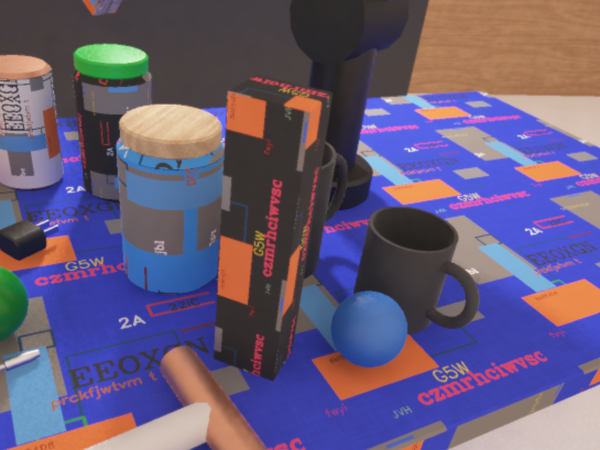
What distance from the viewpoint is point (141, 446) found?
31.3 centimetres

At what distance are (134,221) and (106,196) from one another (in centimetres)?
16.4

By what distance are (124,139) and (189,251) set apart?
3.88 inches

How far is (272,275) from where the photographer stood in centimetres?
35.6

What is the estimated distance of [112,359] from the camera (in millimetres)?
399

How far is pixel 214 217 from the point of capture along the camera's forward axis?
45.0 cm

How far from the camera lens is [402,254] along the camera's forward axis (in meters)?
0.42

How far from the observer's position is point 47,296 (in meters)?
0.45

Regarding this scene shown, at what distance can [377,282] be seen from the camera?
0.45 m

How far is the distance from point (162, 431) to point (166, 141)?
0.20 m

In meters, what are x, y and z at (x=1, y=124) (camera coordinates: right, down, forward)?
(-0.287, -0.096, 0.545)

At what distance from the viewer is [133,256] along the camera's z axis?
1.485ft

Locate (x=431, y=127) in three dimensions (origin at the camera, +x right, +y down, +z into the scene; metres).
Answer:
(0.206, -0.153, 0.903)

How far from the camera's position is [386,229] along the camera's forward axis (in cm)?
48.7

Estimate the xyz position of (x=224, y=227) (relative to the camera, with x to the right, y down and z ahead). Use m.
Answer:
(-0.047, 0.002, 0.352)
